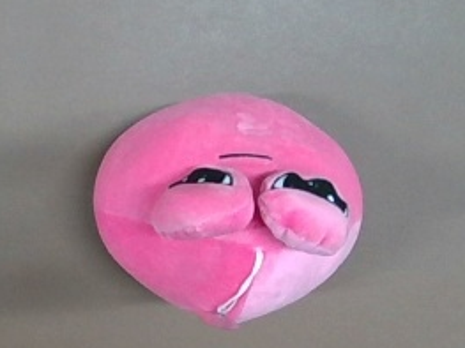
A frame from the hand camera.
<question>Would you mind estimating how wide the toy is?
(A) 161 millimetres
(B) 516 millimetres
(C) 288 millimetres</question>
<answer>(A)</answer>
